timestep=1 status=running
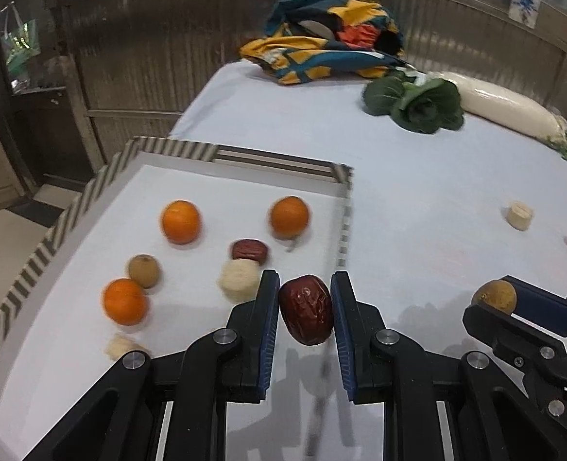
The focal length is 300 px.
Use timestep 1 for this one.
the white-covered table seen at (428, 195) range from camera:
28.3 cm
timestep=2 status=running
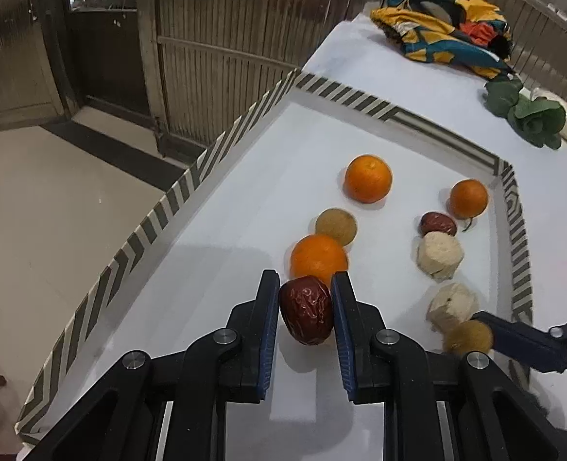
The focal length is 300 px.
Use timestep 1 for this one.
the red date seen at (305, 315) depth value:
10.8 cm
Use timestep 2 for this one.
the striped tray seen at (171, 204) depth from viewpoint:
15.7 cm
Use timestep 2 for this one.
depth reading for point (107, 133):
133.6 cm
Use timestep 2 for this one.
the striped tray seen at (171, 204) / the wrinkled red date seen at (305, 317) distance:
9.6 cm
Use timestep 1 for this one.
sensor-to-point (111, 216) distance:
24.9 cm
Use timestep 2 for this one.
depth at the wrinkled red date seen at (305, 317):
10.9 cm
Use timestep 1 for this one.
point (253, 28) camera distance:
58.8 cm
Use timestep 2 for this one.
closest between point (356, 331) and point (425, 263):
Point (356, 331)
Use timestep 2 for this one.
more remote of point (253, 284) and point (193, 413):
Point (253, 284)
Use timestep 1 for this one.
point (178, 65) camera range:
69.7 cm
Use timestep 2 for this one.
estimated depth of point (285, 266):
17.6 cm
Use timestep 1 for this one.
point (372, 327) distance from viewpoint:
8.7 cm
